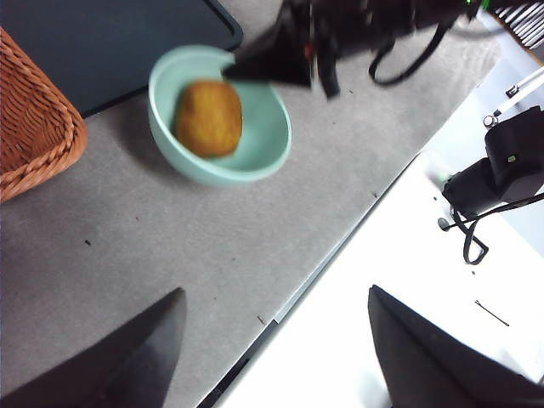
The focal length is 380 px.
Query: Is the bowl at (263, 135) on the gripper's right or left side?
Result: left
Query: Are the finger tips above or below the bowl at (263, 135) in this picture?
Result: below
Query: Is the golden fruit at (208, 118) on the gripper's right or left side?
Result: left
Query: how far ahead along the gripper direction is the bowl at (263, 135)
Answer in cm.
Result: about 28.9 centimetres
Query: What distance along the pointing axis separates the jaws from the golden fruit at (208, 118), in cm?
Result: about 24.3 centimetres
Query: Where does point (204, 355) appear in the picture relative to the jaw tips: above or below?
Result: below
